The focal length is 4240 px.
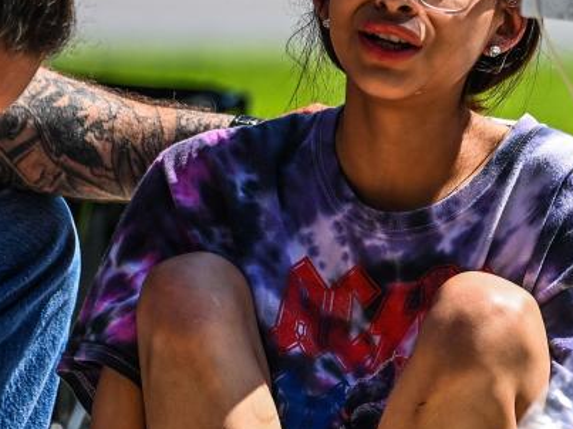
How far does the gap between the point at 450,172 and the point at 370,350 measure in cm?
27

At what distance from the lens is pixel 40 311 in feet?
20.2

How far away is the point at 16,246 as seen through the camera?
613 cm

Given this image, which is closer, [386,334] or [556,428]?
[556,428]

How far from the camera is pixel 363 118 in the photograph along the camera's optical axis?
5.46 metres

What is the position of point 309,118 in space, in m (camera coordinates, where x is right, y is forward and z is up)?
(0.03, 5.62, 0.13)

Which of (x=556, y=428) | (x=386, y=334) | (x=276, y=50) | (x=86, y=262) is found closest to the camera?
(x=556, y=428)

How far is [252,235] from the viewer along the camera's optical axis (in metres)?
5.40

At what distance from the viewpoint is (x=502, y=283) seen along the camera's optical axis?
4.84 meters

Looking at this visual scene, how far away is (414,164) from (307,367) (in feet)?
1.09

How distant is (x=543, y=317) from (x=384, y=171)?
393mm

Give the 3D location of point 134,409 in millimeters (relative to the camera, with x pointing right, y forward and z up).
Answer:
(-187, 5219, -241)

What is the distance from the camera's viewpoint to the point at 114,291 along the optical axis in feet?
17.6

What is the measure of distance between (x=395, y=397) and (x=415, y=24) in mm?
650

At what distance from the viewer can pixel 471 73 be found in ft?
18.4

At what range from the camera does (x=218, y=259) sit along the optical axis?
204 inches

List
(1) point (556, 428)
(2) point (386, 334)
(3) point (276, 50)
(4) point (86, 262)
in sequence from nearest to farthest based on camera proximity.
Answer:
(1) point (556, 428)
(2) point (386, 334)
(4) point (86, 262)
(3) point (276, 50)

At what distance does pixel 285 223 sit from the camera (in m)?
5.41

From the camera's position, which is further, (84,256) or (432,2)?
(84,256)

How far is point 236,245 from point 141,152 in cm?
66

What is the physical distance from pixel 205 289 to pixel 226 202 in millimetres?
413

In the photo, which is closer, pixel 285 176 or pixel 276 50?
pixel 285 176

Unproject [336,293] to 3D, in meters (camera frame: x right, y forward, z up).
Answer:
(0.06, 5.31, -0.10)
